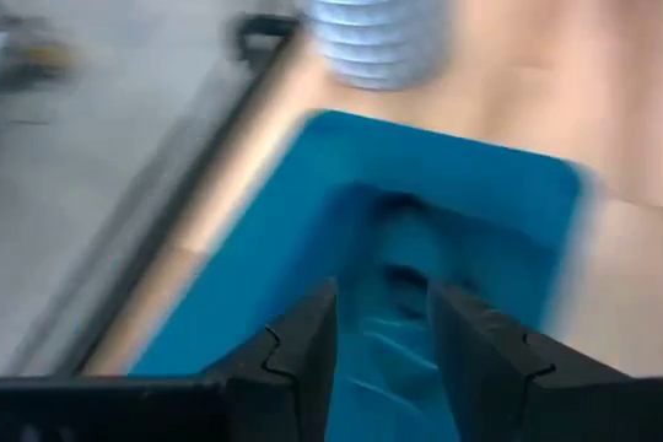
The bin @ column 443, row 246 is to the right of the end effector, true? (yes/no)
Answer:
yes
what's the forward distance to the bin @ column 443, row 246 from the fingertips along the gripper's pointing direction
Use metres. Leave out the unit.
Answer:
0.157
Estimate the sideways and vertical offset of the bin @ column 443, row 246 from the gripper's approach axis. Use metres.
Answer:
0.056 to the right, 0.052 down
